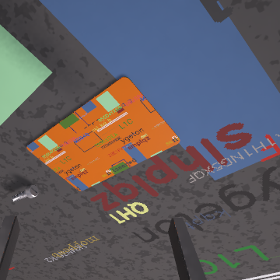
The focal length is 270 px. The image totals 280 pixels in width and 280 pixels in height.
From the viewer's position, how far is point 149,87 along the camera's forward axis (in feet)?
0.464

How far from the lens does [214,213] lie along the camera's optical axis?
0.678ft

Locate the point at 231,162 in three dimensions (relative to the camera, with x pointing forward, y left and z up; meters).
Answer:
(0.174, -0.055, -0.014)

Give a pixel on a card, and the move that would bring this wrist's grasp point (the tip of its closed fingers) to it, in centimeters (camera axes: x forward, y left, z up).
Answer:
[104,137], offset (3.0, -0.1, 4.4)

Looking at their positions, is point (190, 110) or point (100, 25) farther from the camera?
point (190, 110)

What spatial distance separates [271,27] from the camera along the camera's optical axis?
123 mm

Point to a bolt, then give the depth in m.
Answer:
(29,192), 0.187 m

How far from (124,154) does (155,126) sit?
0.094 feet

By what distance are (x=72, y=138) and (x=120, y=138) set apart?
1.20 inches

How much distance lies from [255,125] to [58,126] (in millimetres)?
112

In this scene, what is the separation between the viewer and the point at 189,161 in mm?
174

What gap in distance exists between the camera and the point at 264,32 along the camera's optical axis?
0.408 feet

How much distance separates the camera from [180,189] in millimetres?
191

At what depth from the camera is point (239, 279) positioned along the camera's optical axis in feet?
0.883

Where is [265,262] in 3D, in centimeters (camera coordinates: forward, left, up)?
(24.6, -10.6, -10.5)

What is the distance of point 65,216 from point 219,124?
0.144 meters

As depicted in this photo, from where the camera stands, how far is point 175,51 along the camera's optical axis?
0.129 meters
